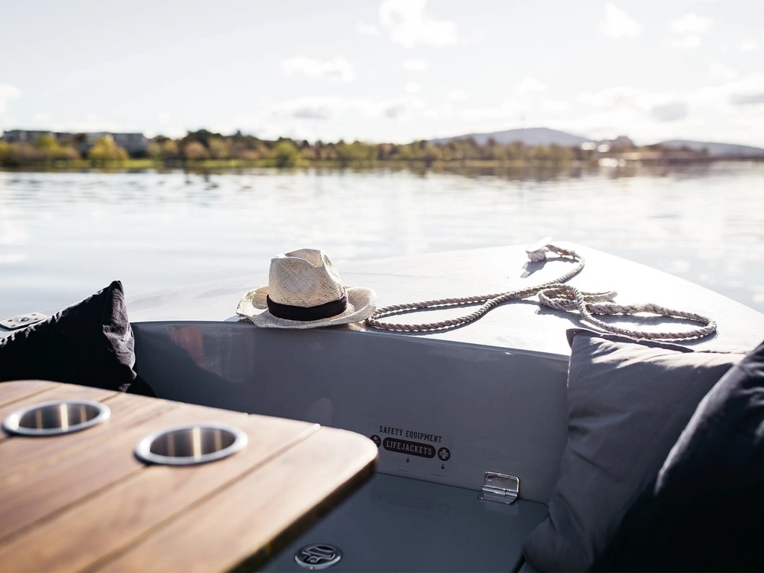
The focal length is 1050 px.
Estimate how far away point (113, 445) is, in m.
1.610
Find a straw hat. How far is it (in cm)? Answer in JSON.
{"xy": [305, 295], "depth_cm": 227.4}
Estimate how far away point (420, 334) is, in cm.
224.3
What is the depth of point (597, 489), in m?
1.850
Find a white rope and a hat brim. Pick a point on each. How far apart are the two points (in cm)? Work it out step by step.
White rope: pixel (546, 298), depth ~ 246.8 cm
Hat brim: pixel (268, 320), depth ~ 230.5 cm
Offset across the image ~ 63.9 cm
Depth offset = 246.8 - 230.5 = 16.3 cm
Distance = sqrt(offset across the image**2 + depth offset**2) = sqrt(63.9**2 + 16.3**2) = 65.9 cm
